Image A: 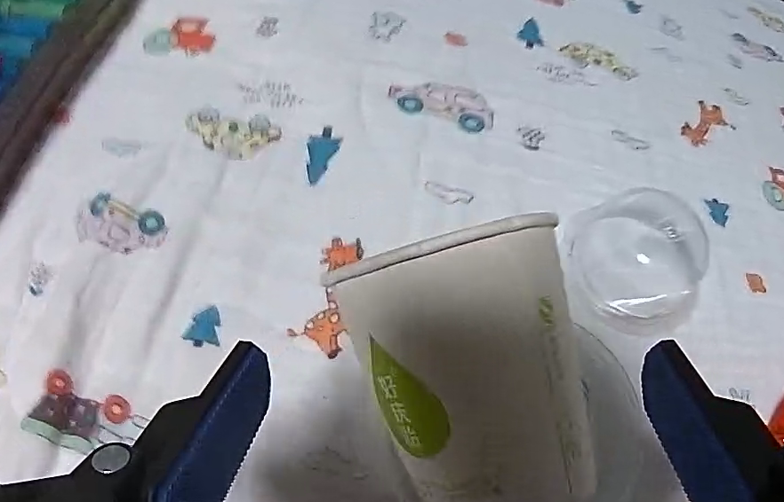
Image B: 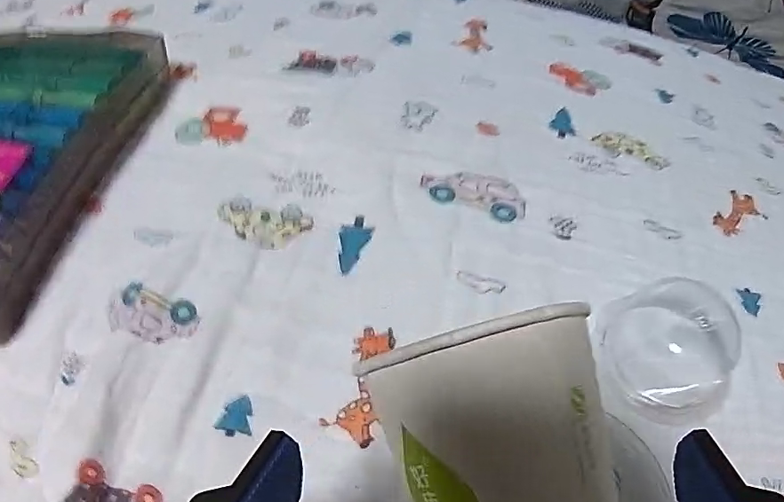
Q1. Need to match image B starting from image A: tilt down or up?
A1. up

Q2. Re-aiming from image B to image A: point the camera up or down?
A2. down

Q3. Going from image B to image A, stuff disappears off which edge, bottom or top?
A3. top

